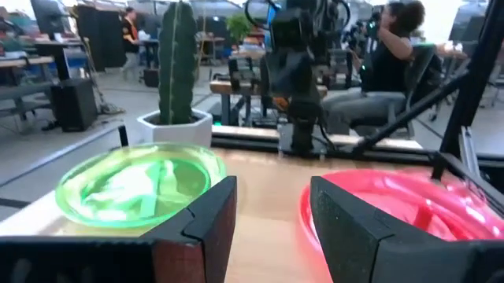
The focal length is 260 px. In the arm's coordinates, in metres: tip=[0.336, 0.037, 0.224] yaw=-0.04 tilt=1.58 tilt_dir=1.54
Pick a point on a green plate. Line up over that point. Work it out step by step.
Green plate: pixel (138, 185)
Where the gripper would land: below the image
Offset right in the image: about -0.135 m
Offset up in the image: about 0.147 m
Image right, in the arm's axes = (cos(yaw), sin(yaw)) = (cos(-0.04), sin(-0.04)) = (0.999, -0.040)
Image up, in the arm's axes = (-sin(yaw), cos(yaw)) = (0.040, 0.999)
Move = offset right * image right + offset up * image up = -0.135 * (0.999, -0.040) + 0.147 * (0.040, 0.999) = (-0.129, 0.152) m
New position = tip + move = (0.336, 0.037) + (-0.129, 0.152) = (0.207, 0.189) m
Length of the move = sqrt((-0.129)^2 + 0.152^2) = 0.199 m
Lined up before moving (within 0.02 m)? 0.199 >= 0.02, so no
